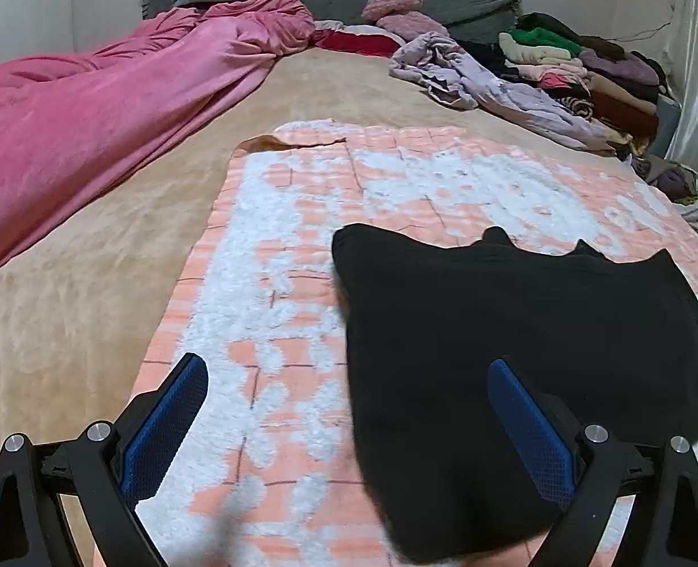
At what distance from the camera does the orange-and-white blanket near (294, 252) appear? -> The camera is 0.287 m from the orange-and-white blanket near (294, 252).
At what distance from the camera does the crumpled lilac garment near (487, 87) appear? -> The camera is 0.771 m from the crumpled lilac garment near (487, 87).
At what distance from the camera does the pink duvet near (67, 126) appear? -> The camera is 0.288 m from the pink duvet near (67, 126).
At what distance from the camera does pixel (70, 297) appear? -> The camera is 0.222 m from pixel (70, 297).
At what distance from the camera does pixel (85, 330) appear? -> The camera is 0.204 m from pixel (85, 330).
